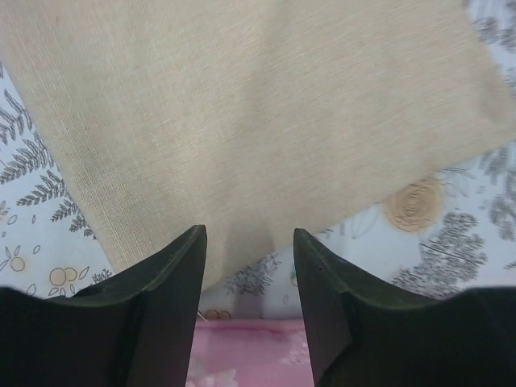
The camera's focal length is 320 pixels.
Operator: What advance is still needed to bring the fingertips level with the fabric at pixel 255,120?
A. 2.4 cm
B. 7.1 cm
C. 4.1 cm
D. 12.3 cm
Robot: B. 7.1 cm
